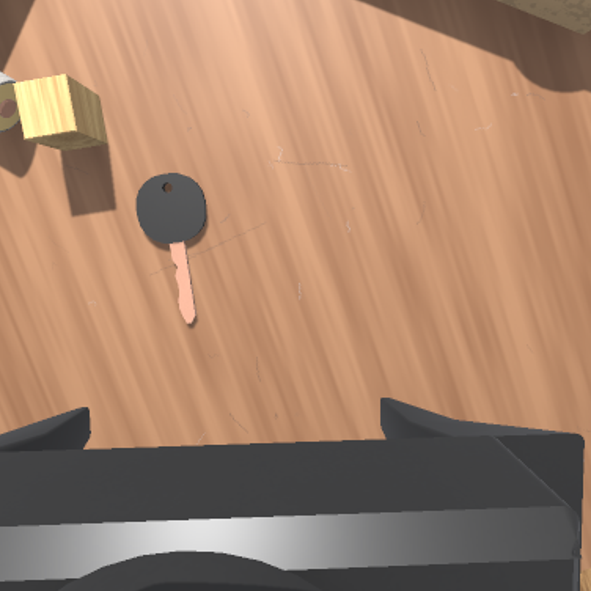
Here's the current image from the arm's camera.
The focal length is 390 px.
### How far to go forward till I'm level with the key (cm)? Digits only.
3.5

### How far ahead of your fingertips is the block near (60, 113), counting only the way the gripper faces (cm)? Digits only.
1.4

### left or right to line up w/ the key?
left

### side-to-side offset of the block near (60, 113) from fingertips
(Unit: cm)
5.9 left

### in my own camera frame should I move up or down so I'm pointing straight at the key
up

